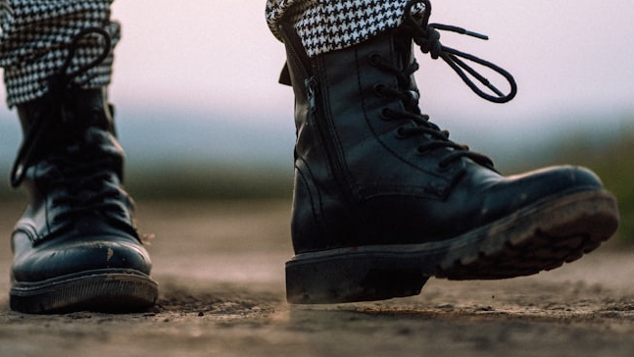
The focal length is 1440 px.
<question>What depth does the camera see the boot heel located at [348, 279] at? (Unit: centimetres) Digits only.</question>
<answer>113.7</answer>
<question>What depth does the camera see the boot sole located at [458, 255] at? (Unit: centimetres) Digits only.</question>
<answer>107.3</answer>
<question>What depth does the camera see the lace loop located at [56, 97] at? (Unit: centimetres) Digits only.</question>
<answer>131.7</answer>
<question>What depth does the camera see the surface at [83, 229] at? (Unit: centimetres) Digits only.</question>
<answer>126.3</answer>
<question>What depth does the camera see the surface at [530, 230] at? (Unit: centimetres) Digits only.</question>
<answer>104.0</answer>
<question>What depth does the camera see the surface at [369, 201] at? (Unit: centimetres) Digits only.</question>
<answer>114.4</answer>
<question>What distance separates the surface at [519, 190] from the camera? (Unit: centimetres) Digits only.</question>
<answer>105.7</answer>
